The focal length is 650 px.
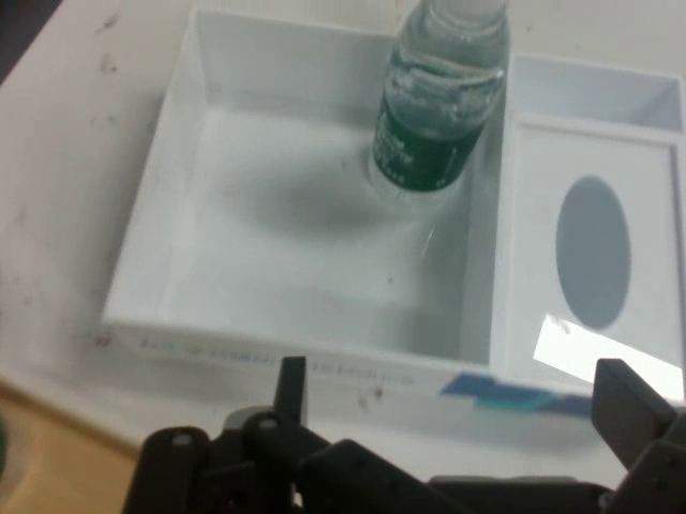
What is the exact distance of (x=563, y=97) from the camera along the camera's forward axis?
415 mm

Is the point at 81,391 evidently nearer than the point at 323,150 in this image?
Yes

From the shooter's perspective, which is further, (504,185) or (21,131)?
(21,131)

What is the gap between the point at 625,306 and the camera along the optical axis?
1.098ft

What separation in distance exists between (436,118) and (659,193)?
0.442 feet

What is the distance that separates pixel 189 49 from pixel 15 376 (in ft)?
0.705

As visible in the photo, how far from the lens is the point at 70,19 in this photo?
0.463m

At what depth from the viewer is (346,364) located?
33.1cm

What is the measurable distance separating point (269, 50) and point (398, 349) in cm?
20.3

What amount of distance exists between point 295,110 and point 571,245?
0.206 meters

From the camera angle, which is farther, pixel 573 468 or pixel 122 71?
pixel 122 71

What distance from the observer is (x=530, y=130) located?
0.374m

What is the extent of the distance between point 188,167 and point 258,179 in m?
0.045

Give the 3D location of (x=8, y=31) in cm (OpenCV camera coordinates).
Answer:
(-23.6, -15.8, 45.9)

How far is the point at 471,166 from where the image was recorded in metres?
0.438

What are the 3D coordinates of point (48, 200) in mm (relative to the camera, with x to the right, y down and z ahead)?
(-186, -35, 413)

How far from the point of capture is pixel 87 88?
444 mm

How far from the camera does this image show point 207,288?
0.397m

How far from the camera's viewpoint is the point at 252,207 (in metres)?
0.417

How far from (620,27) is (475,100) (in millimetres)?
243

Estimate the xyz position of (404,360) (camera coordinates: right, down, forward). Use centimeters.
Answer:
(2.9, 5.0, 31.2)
